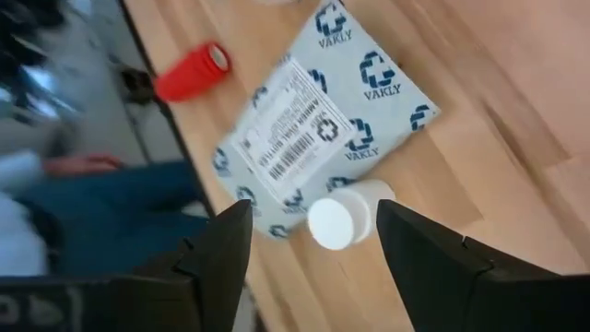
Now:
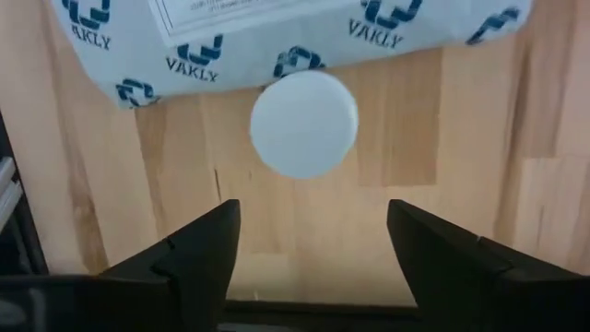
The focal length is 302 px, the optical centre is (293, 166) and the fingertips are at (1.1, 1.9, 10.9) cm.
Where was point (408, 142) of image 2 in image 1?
[443, 195]
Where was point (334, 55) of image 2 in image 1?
[351, 173]
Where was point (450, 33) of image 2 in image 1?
[398, 133]
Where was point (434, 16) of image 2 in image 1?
[381, 132]
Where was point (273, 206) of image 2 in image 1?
[381, 276]
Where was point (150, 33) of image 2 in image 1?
[270, 199]
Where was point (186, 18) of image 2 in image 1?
[280, 186]
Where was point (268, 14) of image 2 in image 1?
[312, 169]
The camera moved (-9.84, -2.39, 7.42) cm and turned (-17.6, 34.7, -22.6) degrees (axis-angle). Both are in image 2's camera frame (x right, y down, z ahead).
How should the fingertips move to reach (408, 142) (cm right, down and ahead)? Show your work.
In image 1: (443, 195)
Lens distortion: small
Without the rotation = (443, 195) rotated by (17.6, -34.7, 22.6) degrees = (250, 118)
Parallax in x = 250 − 408 = -158 px
Pixels from centre = 250 − 293 = -43 px
Depth = (focal length × move right − pixels from centre × move ahead) ÷ parallax = (302 × (-9.84) − (-43) × 7.42) ÷ (-158) = (-2971.68 − (-319.06)) ÷ (-158) = -2652.62 ÷ (-158) = 16.8 cm
Right of the camera = (x − centre x) × depth ÷ focal length = (408 − 293) × 16.8 ÷ 302 = 6.4 cm
Down from the camera = (y − centre y) × depth ÷ focal length = (142 − 166) × 16.8 ÷ 302 = -1.3 cm
From the fingertips = (right, down, depth) − fingertips = (6.4, -1.3, 16.8) − (1.1, 1.9, 10.9) = (5.3, -3.2, 5.9) cm
Between the fingers? no
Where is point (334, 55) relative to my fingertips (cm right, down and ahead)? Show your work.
In image 1: (351, 173)
Lens distortion: small
Without the rotation = (351, 173) rotated by (17.6, -34.7, 22.6) degrees = (174, 59)
Parallax in x = 174 − 334 = -160 px
Pixels from centre = 174 − 293 = -119 px
Depth = (focal length × move right − pixels from centre × move ahead) ÷ parallax = (302 × (-9.84) − (-119) × 7.42) ÷ (-160) = (-2971.68 − (-882.98)) ÷ (-160) = -2088.7 ÷ (-160) = 13.1 cm
Right of the camera = (x − centre x) × depth ÷ focal length = (334 − 293) × 13.1 ÷ 302 = 1.8 cm
Down from the camera = (y − centre y) × depth ÷ focal length = (55 − 166) × 13.1 ÷ 302 = -4.8 cm
From the fingertips = (right, down, depth) − fingertips = (1.8, -4.8, 13.1) − (1.1, 1.9, 10.9) = (0.7, -6.7, 2.2) cm
Between the fingers? no
